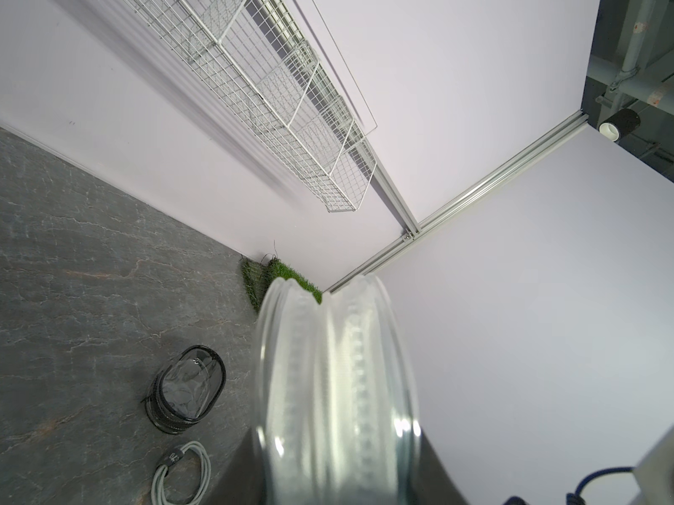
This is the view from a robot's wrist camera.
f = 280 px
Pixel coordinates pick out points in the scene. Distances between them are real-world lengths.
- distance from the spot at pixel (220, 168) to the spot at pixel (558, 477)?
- About 919 mm.
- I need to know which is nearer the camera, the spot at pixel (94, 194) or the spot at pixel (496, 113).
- The spot at pixel (94, 194).
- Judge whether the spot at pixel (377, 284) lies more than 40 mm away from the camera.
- Yes.
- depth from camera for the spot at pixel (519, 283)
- About 787 mm.
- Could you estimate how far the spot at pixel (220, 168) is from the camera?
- About 561 mm.
